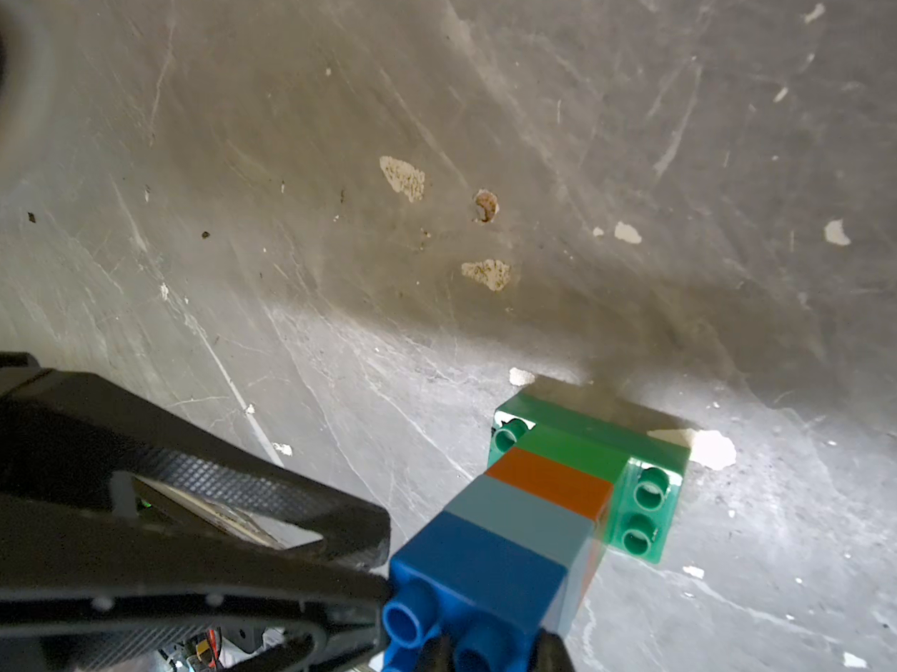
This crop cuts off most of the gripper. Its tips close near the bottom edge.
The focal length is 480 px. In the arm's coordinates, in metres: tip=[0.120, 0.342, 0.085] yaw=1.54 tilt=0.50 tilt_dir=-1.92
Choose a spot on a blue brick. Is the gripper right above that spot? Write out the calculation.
Blue brick: at (478, 590)
Spot straight below the gripper: (485, 661)
Offset right in the image ≈ -0.001 m
Offset up in the image ≈ 0.016 m
Image right, in the arm's axes = (cos(yaw), sin(yaw)) = (cos(1.54), sin(1.54)) = (0.031, 1.000)
Image up, in the arm's axes = (-sin(yaw), cos(yaw)) = (-1.000, 0.031)
Move = offset right · image right + offset up · image up = -0.001 · (0.031, 1.000) + 0.016 · (-1.000, 0.031) = (-0.016, -0.001) m
New position = tip + move = (0.120, 0.342) + (-0.016, -0.001) = (0.104, 0.341) m
Distance to move = √((-0.016)² + (-0.001)²) = 0.016 m
Lined up (within 0.02 m)? 0.016 < 0.02, so yes
